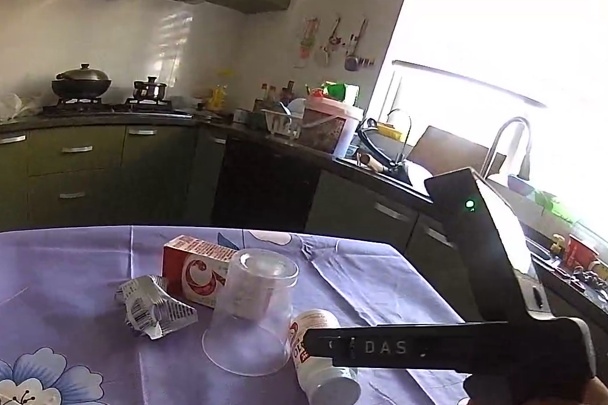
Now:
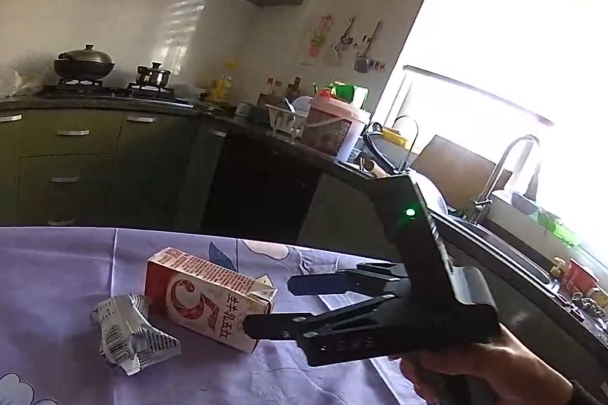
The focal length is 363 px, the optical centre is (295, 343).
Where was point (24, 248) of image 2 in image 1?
[49, 247]
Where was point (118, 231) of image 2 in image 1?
[133, 228]
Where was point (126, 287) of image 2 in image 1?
[145, 272]
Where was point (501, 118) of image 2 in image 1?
[490, 104]
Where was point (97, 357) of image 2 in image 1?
[123, 327]
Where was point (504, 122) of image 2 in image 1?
[493, 107]
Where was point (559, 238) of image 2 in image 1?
[557, 216]
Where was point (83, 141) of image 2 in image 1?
[87, 157]
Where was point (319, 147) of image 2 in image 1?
[317, 145]
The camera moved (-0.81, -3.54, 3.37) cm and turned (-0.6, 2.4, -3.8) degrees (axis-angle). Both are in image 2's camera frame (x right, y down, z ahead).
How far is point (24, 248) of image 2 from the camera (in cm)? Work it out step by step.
Match in image 1: (49, 247)
Lens distortion: too large to triangulate
Estimated depth: about 29.3 cm
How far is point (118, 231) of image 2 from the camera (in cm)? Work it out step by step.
Match in image 1: (133, 228)
Lens distortion: too large to triangulate
Estimated depth: about 36.2 cm
